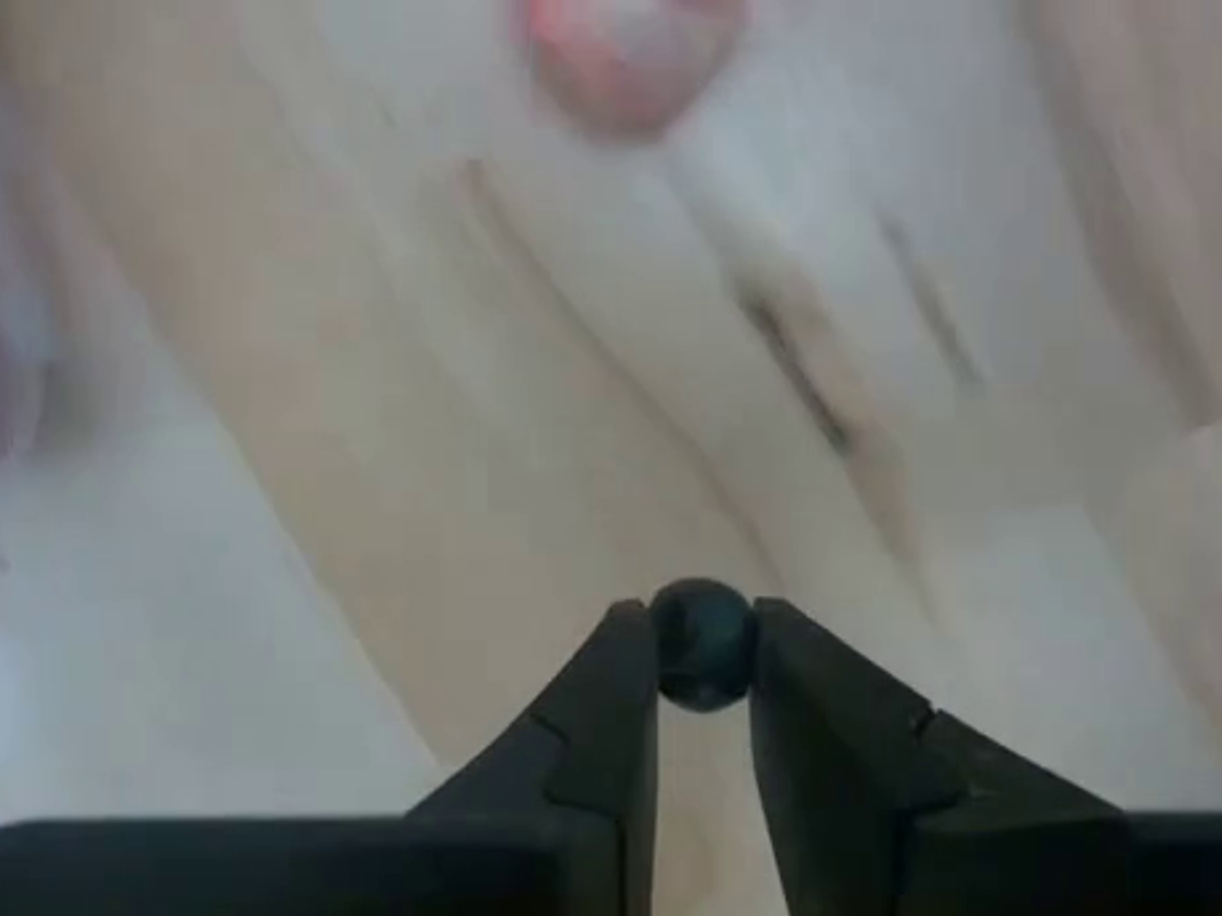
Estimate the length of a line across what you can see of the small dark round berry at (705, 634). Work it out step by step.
Physical size ≈ 1.5 cm
Opposite edges: (705, 579), (705, 712)
Size in pixels = 712 - 579 = 133 px
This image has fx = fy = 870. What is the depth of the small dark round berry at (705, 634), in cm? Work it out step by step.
Depth = focal length · physical size / size in pixels = 870 · 1.5 / 133 = 9.8 cm
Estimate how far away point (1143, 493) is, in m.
0.13
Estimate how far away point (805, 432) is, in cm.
12.9
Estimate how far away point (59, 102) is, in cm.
12.4
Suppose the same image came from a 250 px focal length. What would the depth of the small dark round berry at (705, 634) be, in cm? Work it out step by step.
Depth = focal length · physical size / size in pixels = 250 · 1.5 / 133 = 2.8 cm
